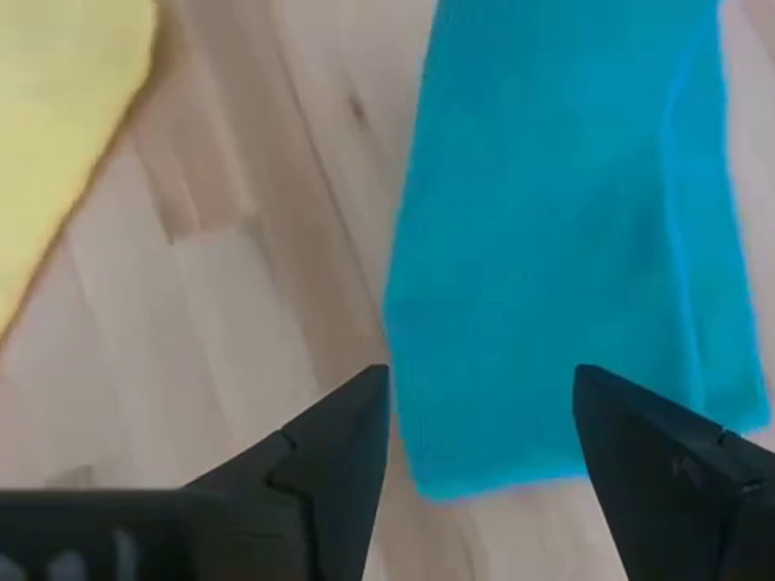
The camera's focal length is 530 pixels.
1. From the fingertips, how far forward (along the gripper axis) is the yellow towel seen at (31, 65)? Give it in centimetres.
around 16.7cm
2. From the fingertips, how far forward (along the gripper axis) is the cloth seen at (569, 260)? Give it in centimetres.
around 12.4cm
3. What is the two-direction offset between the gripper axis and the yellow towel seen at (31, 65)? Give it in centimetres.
left 19.8cm, up 7.1cm
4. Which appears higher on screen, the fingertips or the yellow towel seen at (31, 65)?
the yellow towel seen at (31, 65)
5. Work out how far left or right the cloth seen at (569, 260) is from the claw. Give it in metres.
right 0.048m
